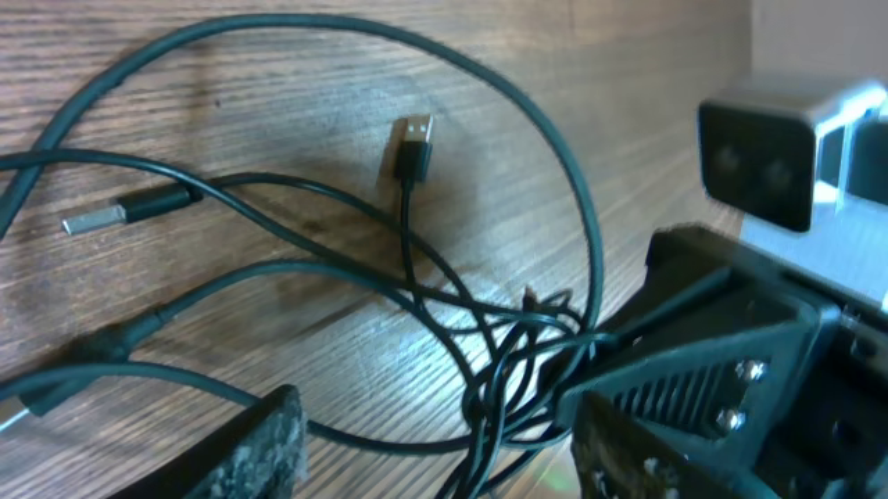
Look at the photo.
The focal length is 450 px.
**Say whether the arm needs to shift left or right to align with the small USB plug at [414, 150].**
left

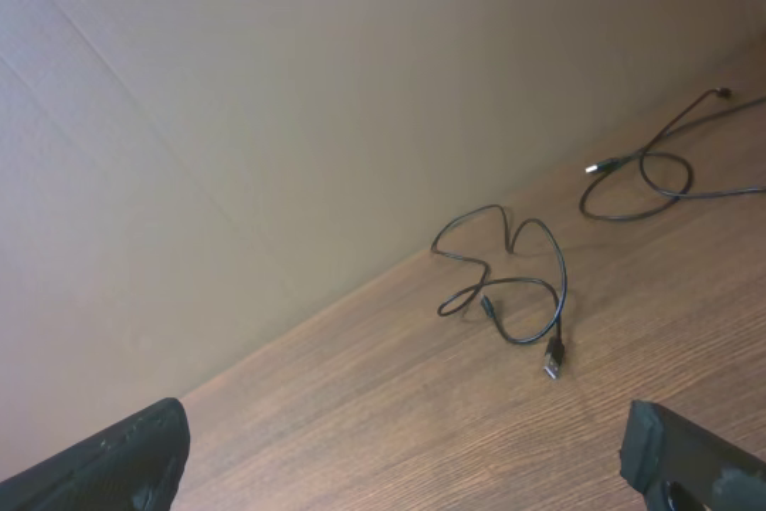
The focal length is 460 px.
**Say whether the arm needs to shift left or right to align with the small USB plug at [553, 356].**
right

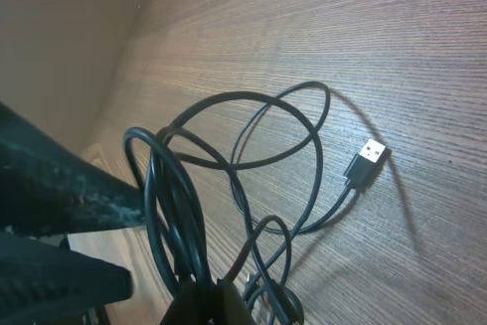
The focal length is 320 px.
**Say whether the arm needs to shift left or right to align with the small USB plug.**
right

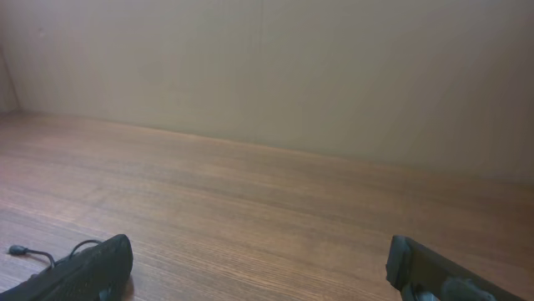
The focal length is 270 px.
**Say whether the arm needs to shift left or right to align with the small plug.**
left

